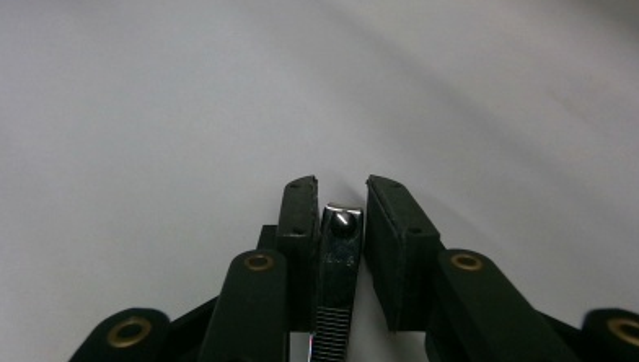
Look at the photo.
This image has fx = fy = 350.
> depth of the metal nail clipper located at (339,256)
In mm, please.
About 86 mm
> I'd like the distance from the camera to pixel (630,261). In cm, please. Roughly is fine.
About 10 cm
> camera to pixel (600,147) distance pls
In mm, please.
About 119 mm
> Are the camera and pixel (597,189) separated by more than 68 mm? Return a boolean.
True
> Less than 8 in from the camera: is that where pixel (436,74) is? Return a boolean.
True
